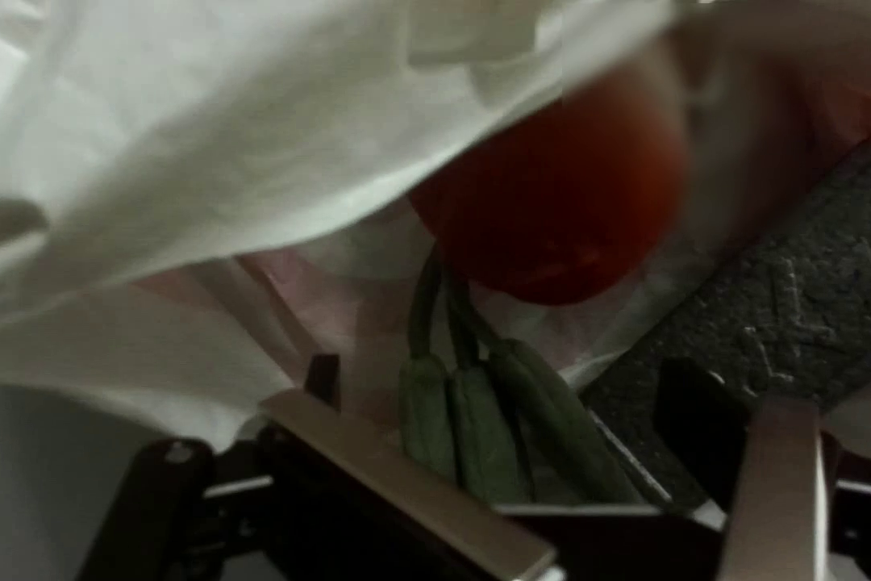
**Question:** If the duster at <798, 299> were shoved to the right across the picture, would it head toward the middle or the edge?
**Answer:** the edge

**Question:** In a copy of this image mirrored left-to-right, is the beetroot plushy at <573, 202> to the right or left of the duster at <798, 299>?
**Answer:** right

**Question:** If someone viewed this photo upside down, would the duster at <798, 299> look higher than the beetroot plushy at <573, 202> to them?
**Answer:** yes

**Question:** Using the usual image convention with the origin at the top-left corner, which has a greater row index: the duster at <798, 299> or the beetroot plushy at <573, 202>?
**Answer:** the duster

